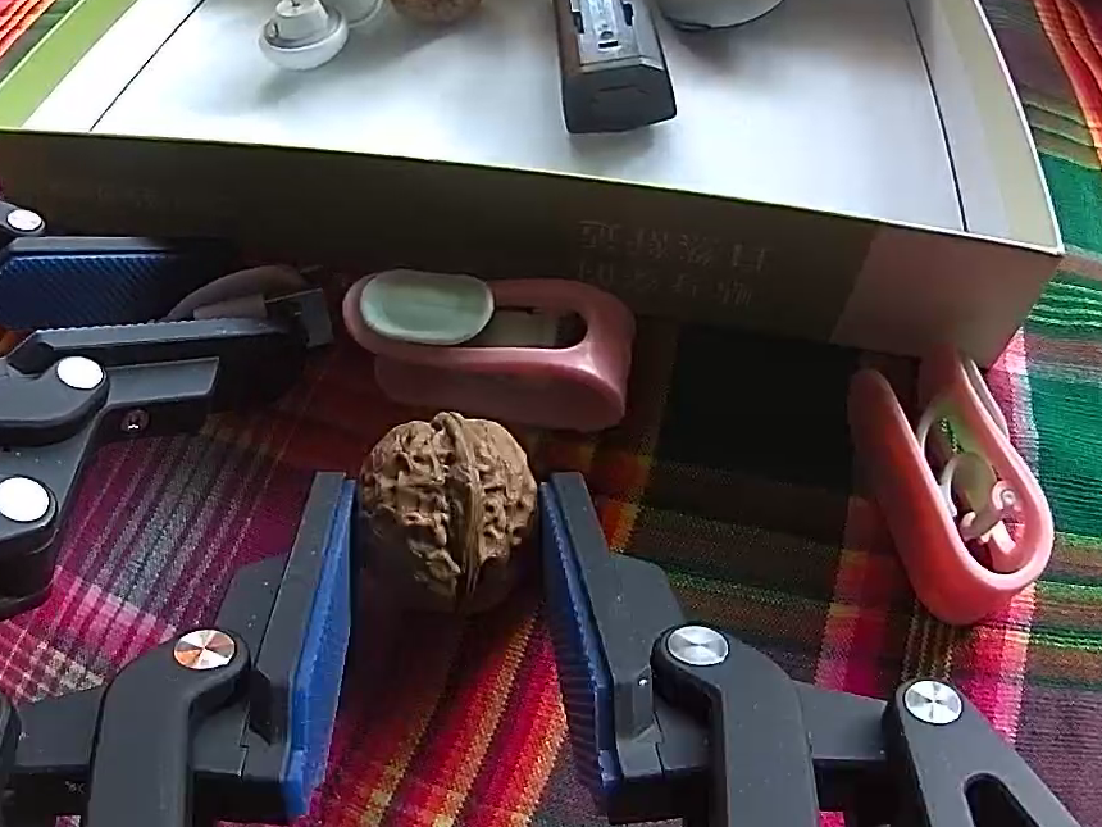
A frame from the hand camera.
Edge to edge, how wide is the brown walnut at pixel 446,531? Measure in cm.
2.6 cm
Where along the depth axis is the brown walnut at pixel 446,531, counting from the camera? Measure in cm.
10.8 cm
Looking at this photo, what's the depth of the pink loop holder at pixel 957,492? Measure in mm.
107 mm
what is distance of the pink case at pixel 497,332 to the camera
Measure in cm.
13.1 cm
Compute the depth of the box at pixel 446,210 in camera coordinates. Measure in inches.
5.6 in
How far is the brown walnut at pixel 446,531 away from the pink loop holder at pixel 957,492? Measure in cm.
8.4 cm
